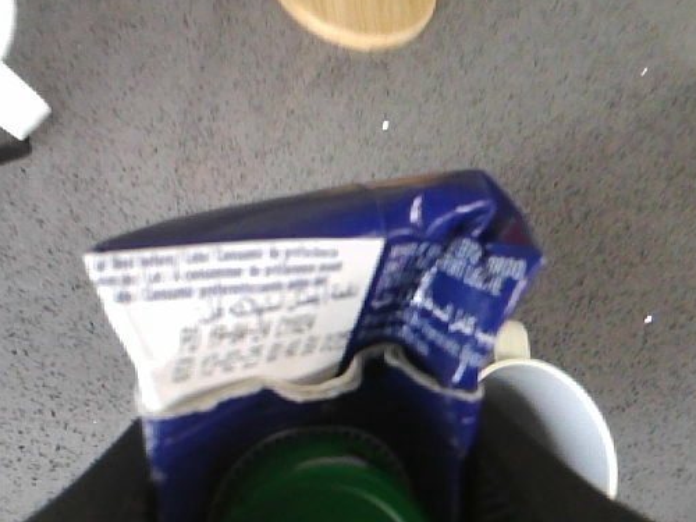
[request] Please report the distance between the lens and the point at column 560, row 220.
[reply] 48.4 cm.
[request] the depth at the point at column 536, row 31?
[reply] 54.3 cm.
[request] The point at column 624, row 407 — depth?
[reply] 44.5 cm.
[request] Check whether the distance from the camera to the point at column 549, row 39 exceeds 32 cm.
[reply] Yes.
